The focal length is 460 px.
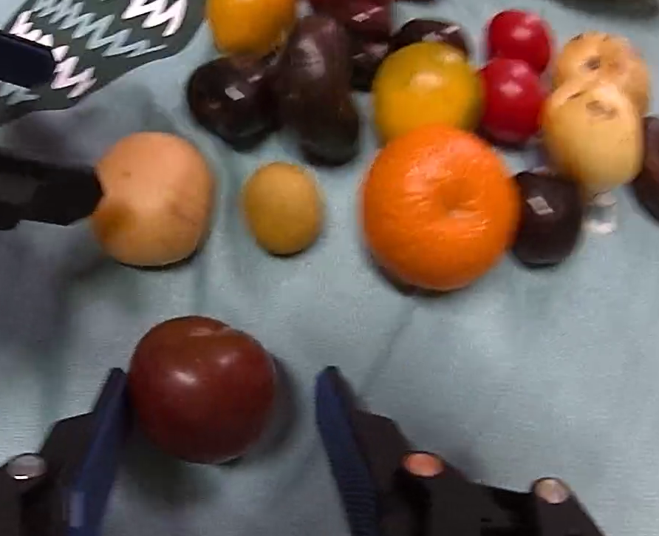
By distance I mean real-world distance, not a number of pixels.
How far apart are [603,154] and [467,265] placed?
67 millimetres

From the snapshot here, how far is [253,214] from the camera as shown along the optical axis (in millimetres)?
134

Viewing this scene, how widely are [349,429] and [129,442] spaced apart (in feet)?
0.234

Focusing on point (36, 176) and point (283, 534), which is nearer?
point (36, 176)

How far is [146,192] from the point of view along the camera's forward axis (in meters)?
0.123

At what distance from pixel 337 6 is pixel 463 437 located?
16.2cm

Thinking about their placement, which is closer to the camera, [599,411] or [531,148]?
[599,411]

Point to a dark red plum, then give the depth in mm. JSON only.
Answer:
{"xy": [202, 387], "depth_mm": 98}

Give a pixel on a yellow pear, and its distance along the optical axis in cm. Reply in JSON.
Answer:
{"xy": [590, 136], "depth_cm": 12.8}

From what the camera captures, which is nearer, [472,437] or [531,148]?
[472,437]

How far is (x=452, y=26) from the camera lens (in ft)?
0.509

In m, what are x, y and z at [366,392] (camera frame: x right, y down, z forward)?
(0.012, 0.036, 0.129)

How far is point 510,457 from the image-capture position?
4.87 inches

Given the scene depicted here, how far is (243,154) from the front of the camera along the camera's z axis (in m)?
0.155

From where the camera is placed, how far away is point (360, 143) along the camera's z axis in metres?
0.158

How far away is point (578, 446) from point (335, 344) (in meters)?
0.089

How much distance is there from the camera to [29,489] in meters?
0.059

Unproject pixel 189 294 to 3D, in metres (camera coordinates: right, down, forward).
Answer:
(-0.044, 0.008, 0.137)

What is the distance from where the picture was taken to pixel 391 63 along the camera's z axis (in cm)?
13.6
